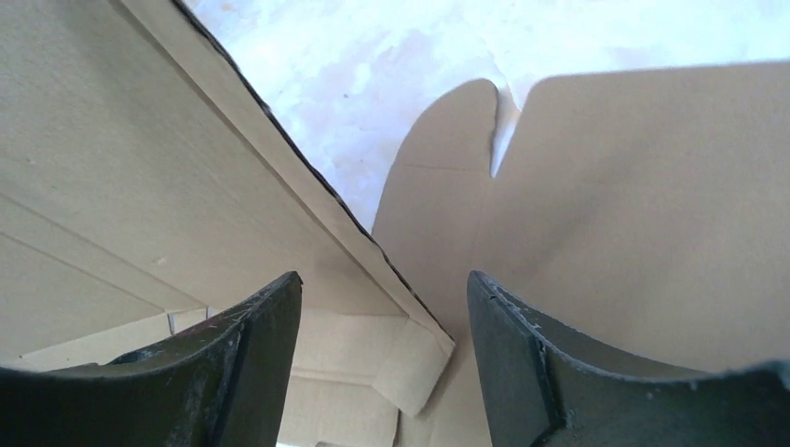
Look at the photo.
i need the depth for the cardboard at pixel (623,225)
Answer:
174 millimeters
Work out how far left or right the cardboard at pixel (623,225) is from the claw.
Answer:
right: 103 millimeters
